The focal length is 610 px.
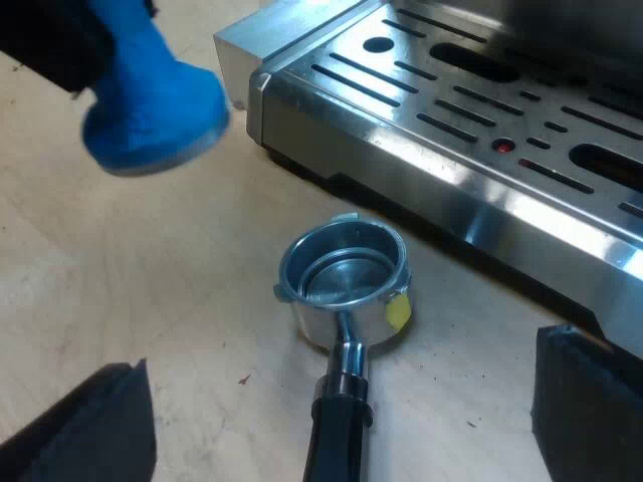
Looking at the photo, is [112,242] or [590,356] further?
[112,242]

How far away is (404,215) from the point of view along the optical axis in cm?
35.2

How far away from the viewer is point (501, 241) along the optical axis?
0.932ft

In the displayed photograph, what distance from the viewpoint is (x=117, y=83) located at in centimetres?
18.8

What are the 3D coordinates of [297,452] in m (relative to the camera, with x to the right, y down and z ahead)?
(-0.014, 0.086, 0.263)

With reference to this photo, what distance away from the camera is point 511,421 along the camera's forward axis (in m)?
0.263

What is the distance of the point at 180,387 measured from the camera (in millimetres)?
291

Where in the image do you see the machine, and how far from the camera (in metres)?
[452, 131], 0.313 metres

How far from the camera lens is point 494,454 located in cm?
25.4

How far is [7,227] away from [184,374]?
169 millimetres

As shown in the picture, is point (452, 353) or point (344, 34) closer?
point (452, 353)

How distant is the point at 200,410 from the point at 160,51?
16.2 centimetres

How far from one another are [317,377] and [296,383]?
0.010 metres

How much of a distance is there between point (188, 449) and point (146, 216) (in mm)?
158

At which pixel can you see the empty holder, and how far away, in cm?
(347, 291), 29.5 cm

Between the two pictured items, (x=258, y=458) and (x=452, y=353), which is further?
(x=452, y=353)

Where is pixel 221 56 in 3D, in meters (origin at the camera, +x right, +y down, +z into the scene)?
(-0.073, -0.132, 0.416)

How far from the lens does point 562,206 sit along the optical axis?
26.8cm

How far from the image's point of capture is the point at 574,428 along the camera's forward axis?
0.094 metres
